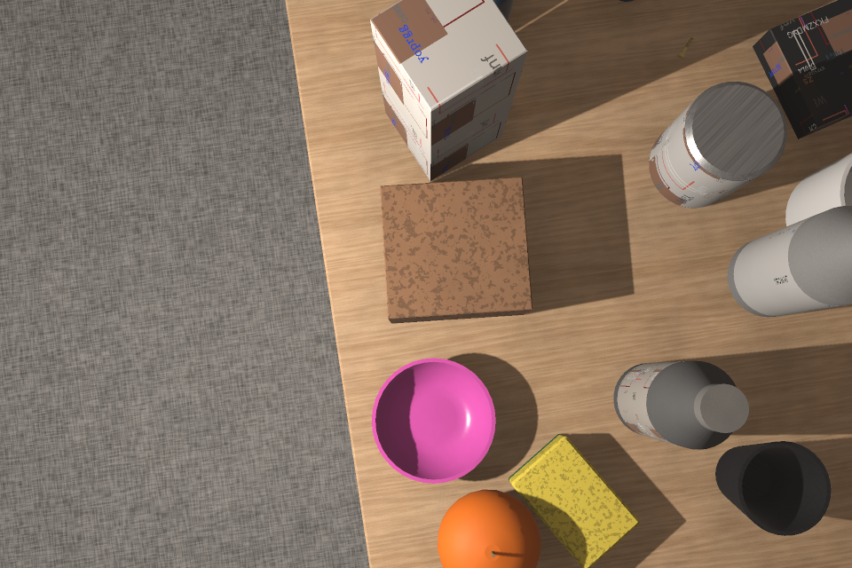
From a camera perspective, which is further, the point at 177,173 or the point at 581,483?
the point at 177,173

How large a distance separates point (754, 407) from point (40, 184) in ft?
4.64

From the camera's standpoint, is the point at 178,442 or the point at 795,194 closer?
the point at 795,194

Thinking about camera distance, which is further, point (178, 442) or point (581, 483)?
point (178, 442)

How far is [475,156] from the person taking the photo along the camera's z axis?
0.72 m

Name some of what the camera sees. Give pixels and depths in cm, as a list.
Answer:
- sponge (573,500): 66.5 cm
- bottle (681,403): 55.5 cm

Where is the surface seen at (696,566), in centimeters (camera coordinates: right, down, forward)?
(21.9, 22.9, 68.9)

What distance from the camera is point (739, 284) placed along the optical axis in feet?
2.26

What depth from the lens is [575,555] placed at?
0.66 m

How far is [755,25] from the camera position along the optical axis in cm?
73.6

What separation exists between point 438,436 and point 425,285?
0.13 meters

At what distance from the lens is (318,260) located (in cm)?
162.5

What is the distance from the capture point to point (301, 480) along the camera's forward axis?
1583mm

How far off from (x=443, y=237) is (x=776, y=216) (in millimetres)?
290

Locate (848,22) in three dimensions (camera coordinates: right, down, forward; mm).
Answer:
(345, -213, 696)

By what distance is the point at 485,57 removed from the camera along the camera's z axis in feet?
1.75

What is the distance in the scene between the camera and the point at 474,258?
0.65 metres

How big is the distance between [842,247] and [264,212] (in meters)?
1.24
